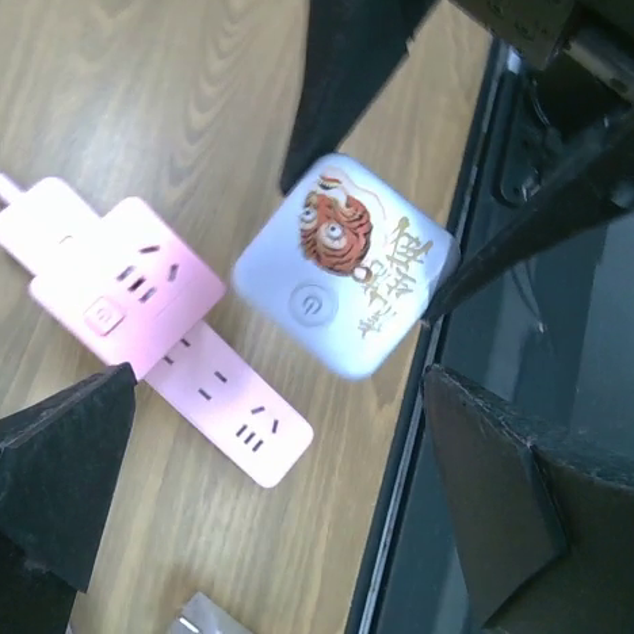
<question>How do the white cube socket adapter at x=347, y=262 and the pink power strip at x=119, y=281 compare, which is closer to the camera?</question>
<answer>The white cube socket adapter</answer>
<question>would the white cube socket adapter at x=347, y=262 be more than 3.4 cm across
(Y/N)</question>
<answer>Y</answer>
